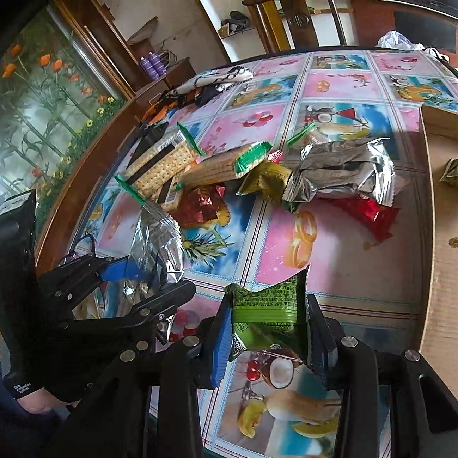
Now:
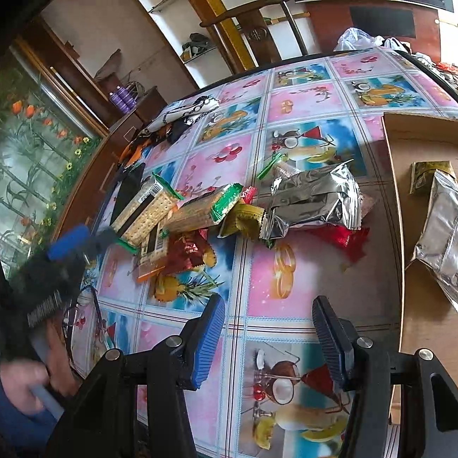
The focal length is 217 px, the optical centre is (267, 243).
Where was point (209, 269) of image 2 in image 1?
[221, 227]
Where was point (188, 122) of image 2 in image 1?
[219, 89]
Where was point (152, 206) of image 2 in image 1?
[170, 157]
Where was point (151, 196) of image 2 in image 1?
[171, 145]
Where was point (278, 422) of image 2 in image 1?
[268, 408]
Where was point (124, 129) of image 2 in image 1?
[151, 95]
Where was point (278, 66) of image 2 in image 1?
[317, 50]
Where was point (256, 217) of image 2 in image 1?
[282, 177]
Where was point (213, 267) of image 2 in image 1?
[225, 226]
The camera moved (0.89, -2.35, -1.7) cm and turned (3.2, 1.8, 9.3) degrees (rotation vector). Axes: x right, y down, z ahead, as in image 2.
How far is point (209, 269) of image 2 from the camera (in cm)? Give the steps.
Same point in image 1: (221, 227)
Lens distortion: small
Corrected for the turn = (221, 227) rotated by (-3.2, -1.8, -9.3) degrees = (213, 247)
Disparity in y = 247 − 269 = -22 px
Pixels from centre = 247 − 243 = 4 px
Depth = (focal length × move down − pixels from centre × move ahead) / disparity = (217 × (-2.35) − 4 × (-1.7)) / (-22) = (-509.95 − (-6.8)) / (-22) = -503.15 / (-22) = 22.9 cm
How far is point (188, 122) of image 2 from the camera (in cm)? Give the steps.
Same point in image 1: (219, 89)
Lens distortion: too large to triangulate
Estimated depth ≈ 40.5 cm
